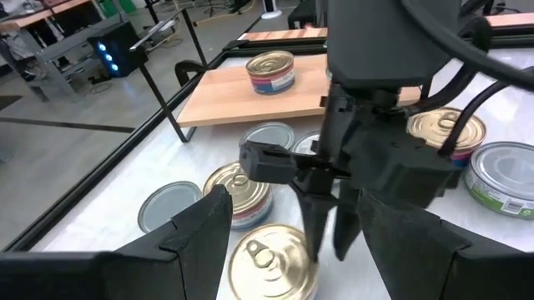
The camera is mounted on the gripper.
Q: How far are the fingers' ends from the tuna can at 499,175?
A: 12.0 in
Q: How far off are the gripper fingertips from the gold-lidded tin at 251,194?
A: 9.0 in
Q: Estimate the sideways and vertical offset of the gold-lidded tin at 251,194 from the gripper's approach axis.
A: 1.3 in to the left, 4.2 in down
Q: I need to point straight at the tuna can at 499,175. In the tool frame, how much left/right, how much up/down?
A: 9.5 in to the right, 2.7 in down
